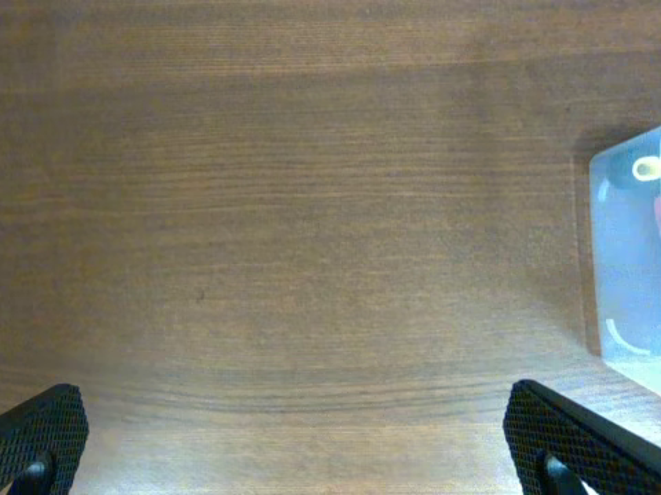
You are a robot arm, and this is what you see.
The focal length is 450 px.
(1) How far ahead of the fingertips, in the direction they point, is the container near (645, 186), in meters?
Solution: 0.207
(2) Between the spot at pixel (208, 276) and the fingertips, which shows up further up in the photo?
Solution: the spot at pixel (208, 276)
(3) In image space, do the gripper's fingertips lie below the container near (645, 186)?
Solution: yes
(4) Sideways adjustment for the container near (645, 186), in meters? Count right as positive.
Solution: +0.226
